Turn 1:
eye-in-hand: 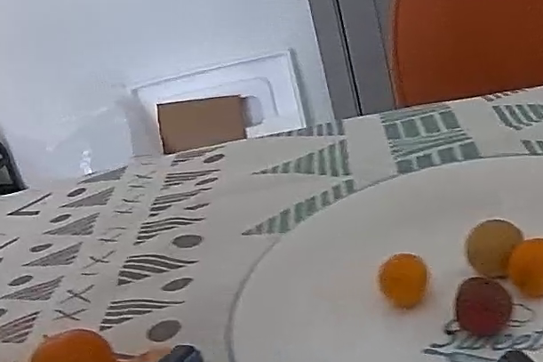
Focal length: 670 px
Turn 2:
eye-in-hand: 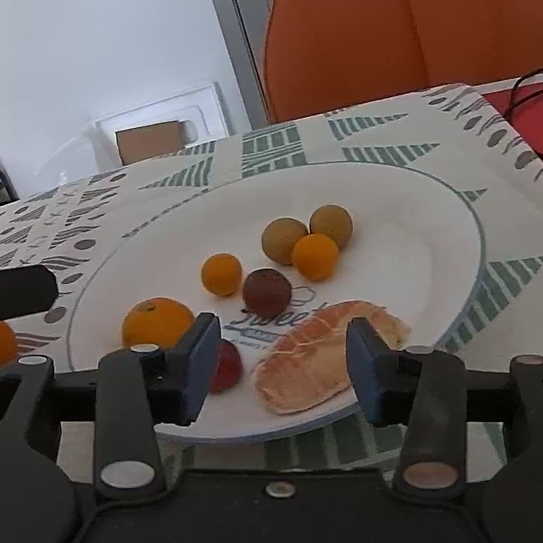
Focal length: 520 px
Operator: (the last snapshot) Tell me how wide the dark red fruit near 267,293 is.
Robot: 2.4 cm, roughly.
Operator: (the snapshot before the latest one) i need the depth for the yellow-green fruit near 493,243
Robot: The camera is 29.0 cm from the yellow-green fruit near 493,243.
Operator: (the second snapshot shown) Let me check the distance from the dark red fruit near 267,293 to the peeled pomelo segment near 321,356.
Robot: About 5.5 cm.
